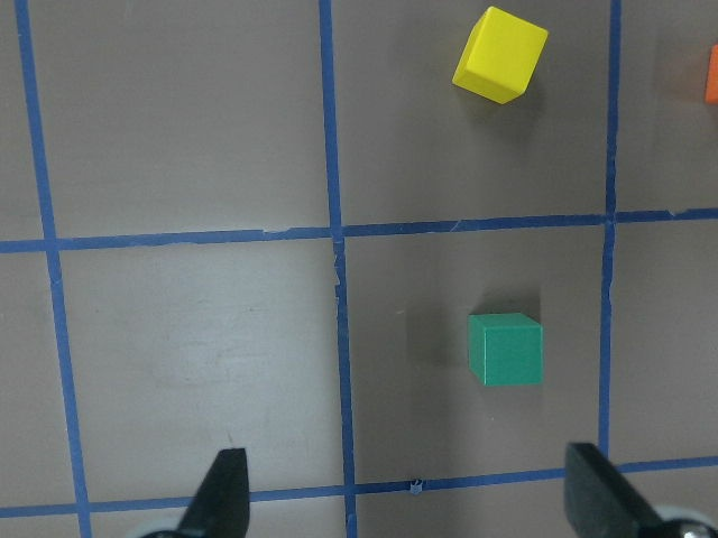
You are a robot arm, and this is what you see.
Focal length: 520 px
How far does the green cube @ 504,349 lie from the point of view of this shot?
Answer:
It's roughly 41.6 centimeters from the lens.
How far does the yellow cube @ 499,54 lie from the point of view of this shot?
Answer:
It's roughly 38.6 centimeters from the lens.
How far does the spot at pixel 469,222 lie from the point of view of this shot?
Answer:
It's roughly 45.1 centimeters from the lens.
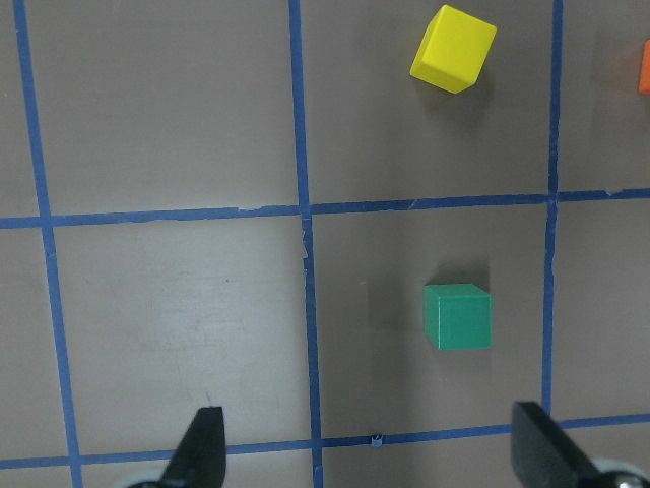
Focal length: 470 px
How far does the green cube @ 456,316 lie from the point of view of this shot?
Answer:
It's roughly 41.6 centimeters from the lens.
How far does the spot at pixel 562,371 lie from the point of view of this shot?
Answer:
It's roughly 48.3 centimeters from the lens.
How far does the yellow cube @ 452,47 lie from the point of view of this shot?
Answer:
It's roughly 38.5 centimeters from the lens.
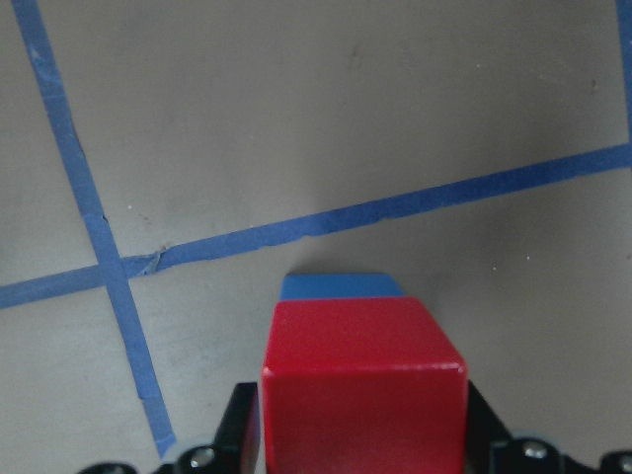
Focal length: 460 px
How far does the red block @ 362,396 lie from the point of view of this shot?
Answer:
It's roughly 11.0 centimeters from the lens.
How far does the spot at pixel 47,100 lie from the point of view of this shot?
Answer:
It's roughly 18.7 centimeters from the lens.
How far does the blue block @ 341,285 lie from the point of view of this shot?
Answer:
It's roughly 19.0 centimeters from the lens.
